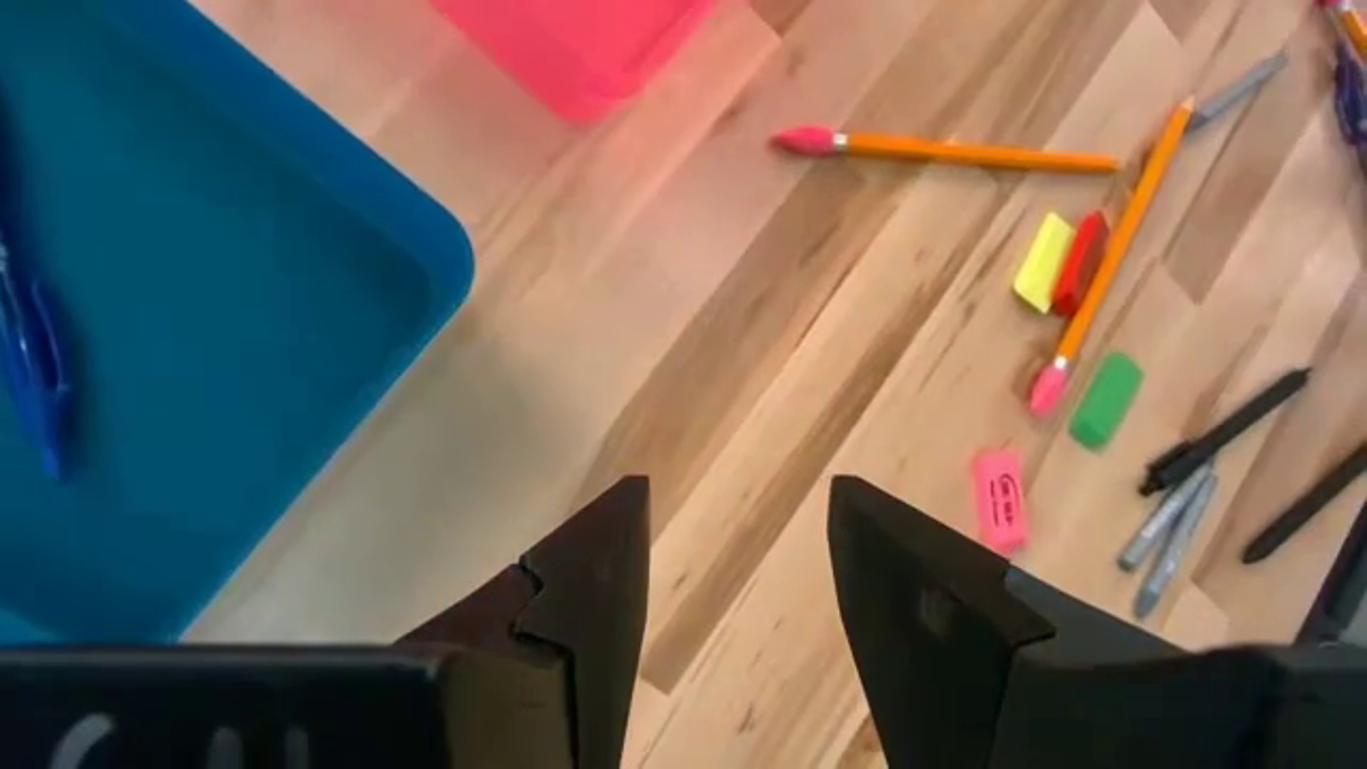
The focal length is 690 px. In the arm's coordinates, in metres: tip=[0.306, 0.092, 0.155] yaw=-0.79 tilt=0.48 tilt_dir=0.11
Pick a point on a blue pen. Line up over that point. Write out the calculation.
Blue pen: at (33, 374)
Going straight down, the gripper lands at: (581, 449)
Offset right in the image ~ -0.172 m
Offset up in the image ~ 0.027 m
Image right, in the arm's axes = (cos(yaw), sin(yaw)) = (cos(-0.79), sin(-0.79)) = (0.704, -0.710)
Image up, in the arm's axes = (-sin(yaw), cos(yaw)) = (0.710, 0.704)
Move = offset right * image right + offset up * image up = -0.172 * (0.704, -0.710) + 0.027 * (0.710, 0.704) = (-0.102, 0.141) m
New position = tip + move = (0.306, 0.092) + (-0.102, 0.141) = (0.204, 0.233) m
Distance to move = sqrt((-0.102)**2 + 0.141**2) = 0.174 m
Lined up already (within 0.02 m)? 0.174 >= 0.02, so no
